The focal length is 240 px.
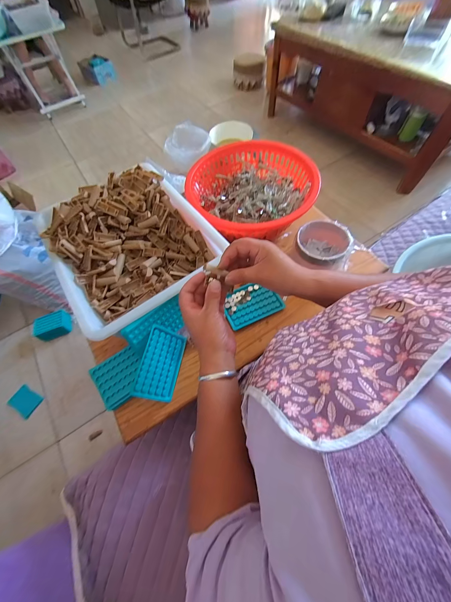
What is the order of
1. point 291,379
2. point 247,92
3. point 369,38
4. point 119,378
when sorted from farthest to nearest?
point 247,92, point 369,38, point 119,378, point 291,379

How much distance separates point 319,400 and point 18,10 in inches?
109.69

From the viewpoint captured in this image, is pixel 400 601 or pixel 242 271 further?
pixel 242 271

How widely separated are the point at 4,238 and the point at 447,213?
5.150 ft

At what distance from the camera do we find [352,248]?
51.8 cm

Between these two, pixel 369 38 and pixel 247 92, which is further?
pixel 247 92

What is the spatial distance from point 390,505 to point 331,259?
0.47 m

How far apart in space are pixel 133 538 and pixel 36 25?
2.75m

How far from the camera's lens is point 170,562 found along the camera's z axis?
39.7 cm

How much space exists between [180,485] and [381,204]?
1.64m

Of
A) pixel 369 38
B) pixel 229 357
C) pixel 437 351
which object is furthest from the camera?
pixel 369 38

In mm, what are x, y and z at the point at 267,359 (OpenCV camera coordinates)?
(44, 61, 249)

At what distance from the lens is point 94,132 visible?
1822mm

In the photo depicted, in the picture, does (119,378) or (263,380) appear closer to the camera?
(263,380)

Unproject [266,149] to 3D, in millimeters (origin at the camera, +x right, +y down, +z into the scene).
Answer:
(114, -419, 659)

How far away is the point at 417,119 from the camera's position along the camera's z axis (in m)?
1.24

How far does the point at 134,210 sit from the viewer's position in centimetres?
56.7

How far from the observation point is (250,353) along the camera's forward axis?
1.686ft

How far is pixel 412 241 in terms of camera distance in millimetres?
714

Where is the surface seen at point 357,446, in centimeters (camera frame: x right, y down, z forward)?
(7.4, 8.1, 13.2)

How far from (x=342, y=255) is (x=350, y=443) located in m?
0.45

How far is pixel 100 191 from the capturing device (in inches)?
22.61

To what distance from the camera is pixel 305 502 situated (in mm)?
129
